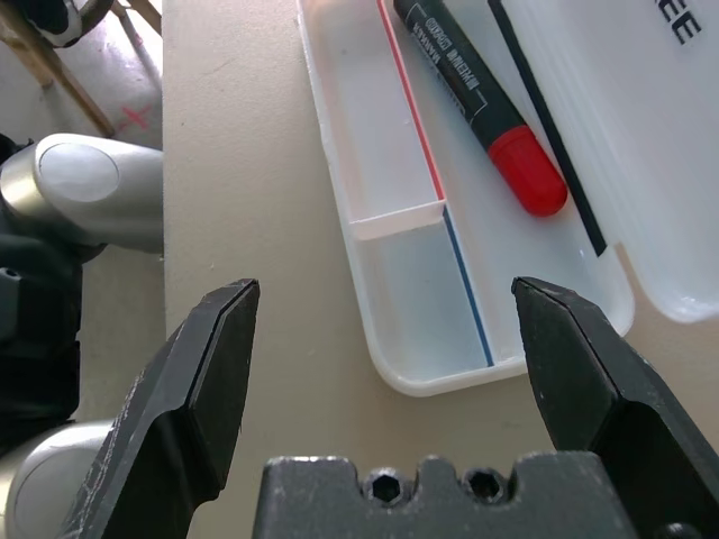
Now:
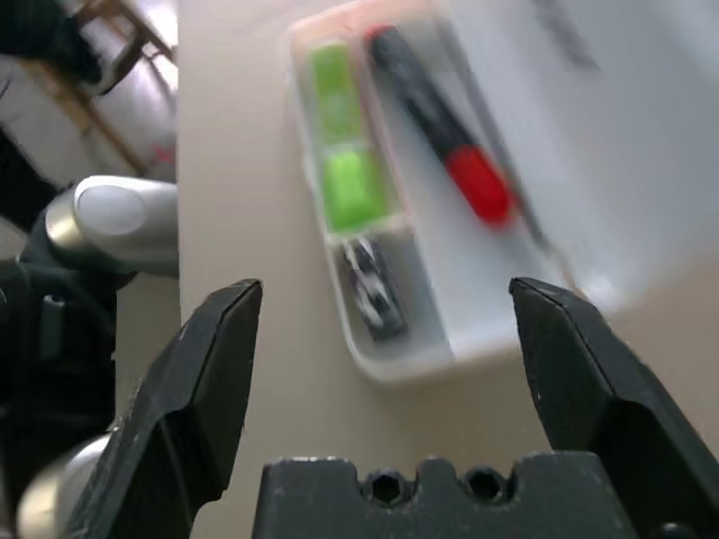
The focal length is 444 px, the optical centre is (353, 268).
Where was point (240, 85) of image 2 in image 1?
[241, 38]
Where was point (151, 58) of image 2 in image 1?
[124, 8]
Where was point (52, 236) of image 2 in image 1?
[8, 199]
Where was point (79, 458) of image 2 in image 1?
[40, 451]
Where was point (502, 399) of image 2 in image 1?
hidden
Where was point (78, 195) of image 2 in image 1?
[39, 154]
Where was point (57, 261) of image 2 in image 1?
[14, 227]
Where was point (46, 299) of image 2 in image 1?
[1, 272]
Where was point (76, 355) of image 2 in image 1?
[35, 335]
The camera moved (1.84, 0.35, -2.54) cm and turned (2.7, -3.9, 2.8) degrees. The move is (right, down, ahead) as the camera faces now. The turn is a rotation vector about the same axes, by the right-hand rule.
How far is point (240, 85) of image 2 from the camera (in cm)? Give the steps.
In image 1: (241, 38)
Lens distortion: small
With the camera's turn undone = (241, 38) rotated by (-2.7, 3.9, -2.8) degrees = (265, 72)
Shift in x = 265 - 240 = 25 px
Pixels from centre = 265 - 353 = -88 px
Depth = (focal length · move right - pixels from centre · move ahead) / shift = (444 · 1.84 - (-88) · (-2.54)) / 25 = (816.96 - 223.52) / 25 = 593.44 / 25 = 23.7 cm
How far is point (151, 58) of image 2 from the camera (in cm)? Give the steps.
In image 1: (124, 8)
Lens distortion: small
With the camera's turn undone = (124, 8) rotated by (-2.7, 3.9, -2.8) degrees = (155, 53)
Shift in y = 53 - 58 = -5 px, too small to triangulate
Depth by eye ≈ 132.8 cm
